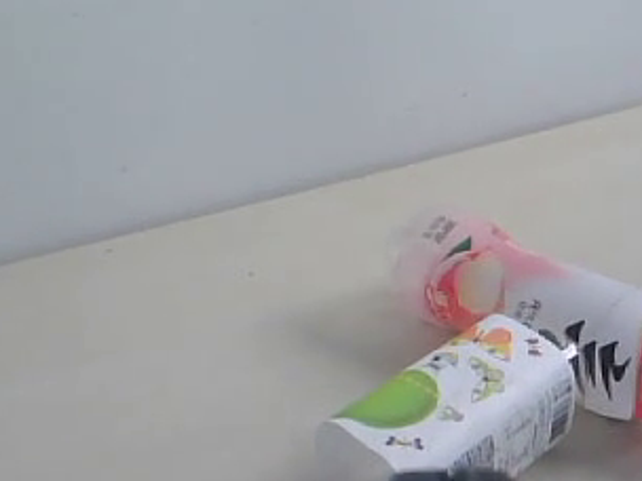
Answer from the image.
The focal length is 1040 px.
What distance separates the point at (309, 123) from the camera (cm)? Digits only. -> 70.2
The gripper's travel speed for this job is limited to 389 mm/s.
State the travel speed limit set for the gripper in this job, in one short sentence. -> The gripper's travel speed limit is 389 mm/s.
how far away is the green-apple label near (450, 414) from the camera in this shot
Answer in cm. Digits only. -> 44.3
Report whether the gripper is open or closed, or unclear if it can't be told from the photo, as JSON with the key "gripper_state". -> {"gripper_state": "unclear"}
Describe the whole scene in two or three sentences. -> Two containers with printed labels lie on their sides on a pale, cream-coloured surface. One is mostly white with a green round shape and small butterfly-like pictures, and the other is pinkish with a white section and bold black marks. A plain light grey surface, probably a wall, runs behind them.
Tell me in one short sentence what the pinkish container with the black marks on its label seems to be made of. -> It seems to be made of plastic.
